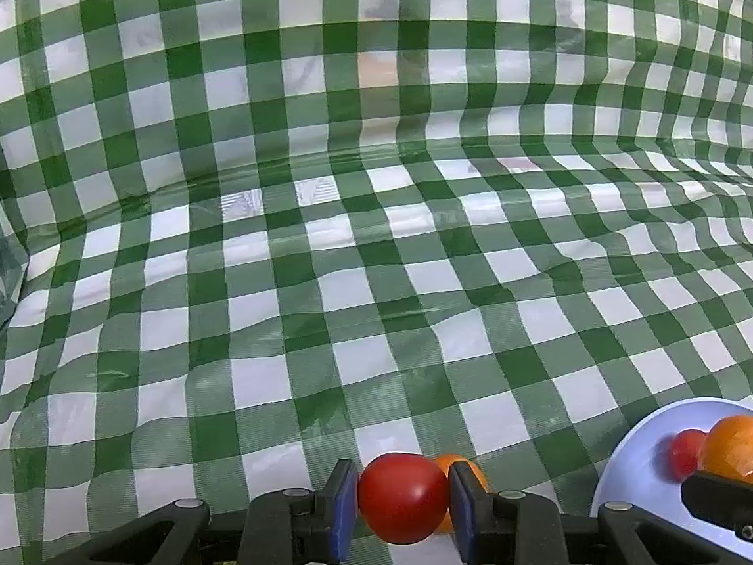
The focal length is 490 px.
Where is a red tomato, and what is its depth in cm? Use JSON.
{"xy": [403, 491], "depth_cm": 14.2}
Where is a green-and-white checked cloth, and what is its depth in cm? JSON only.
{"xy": [300, 192], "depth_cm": 38.2}
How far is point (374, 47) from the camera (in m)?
0.342
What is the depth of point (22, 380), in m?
0.258
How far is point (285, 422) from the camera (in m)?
0.261
